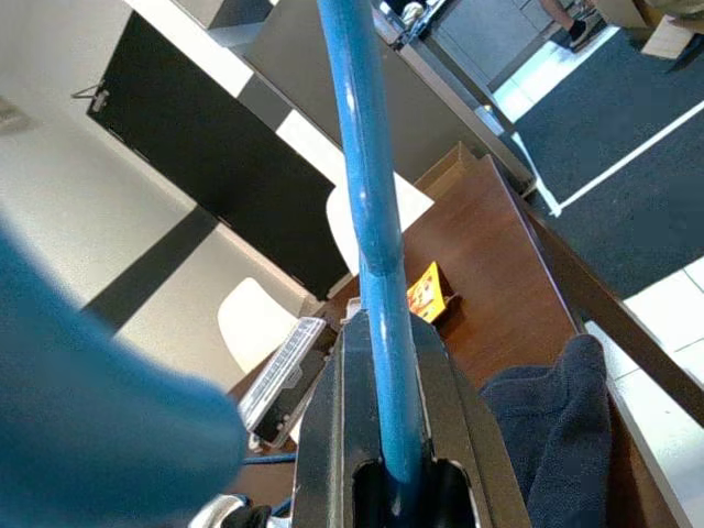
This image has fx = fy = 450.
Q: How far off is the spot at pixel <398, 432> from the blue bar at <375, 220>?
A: 1.3 in.
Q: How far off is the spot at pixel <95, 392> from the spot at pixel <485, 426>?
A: 3.3 in.
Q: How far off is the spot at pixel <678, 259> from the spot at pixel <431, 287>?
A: 38.2 in.
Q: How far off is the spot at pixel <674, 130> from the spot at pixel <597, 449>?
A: 62.2 in.
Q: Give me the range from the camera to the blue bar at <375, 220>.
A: 2.3 in.
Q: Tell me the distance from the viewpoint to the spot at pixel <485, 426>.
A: 2.7 in.
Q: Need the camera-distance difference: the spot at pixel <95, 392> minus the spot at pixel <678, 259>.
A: -38.9 in.
